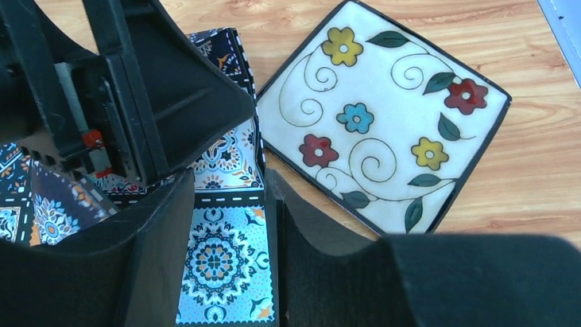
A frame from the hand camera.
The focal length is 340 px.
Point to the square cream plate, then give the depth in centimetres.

<384, 112>, 36.1 centimetres

